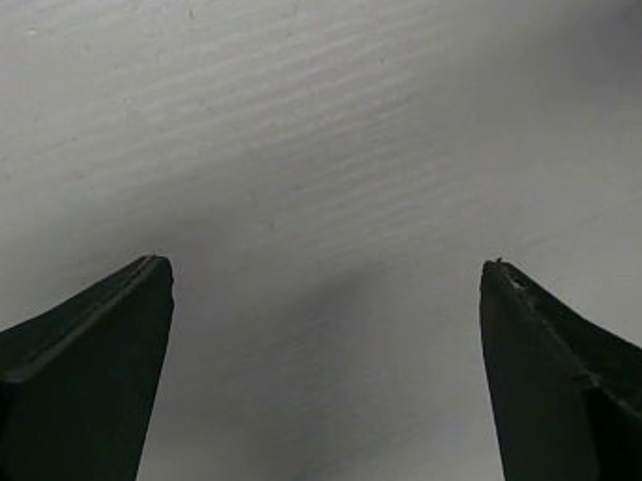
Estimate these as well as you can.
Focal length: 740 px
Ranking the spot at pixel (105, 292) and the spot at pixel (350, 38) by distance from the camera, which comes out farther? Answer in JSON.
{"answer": "spot at pixel (350, 38)"}
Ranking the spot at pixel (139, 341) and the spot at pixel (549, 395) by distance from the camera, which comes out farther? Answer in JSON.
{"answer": "spot at pixel (139, 341)"}
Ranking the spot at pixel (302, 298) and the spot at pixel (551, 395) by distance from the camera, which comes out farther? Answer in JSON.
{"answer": "spot at pixel (302, 298)"}
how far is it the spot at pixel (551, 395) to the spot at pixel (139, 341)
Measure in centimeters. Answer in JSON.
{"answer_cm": 7.1}
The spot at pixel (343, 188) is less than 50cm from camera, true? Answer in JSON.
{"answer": true}
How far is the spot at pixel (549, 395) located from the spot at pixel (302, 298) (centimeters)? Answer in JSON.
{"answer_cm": 14.5}
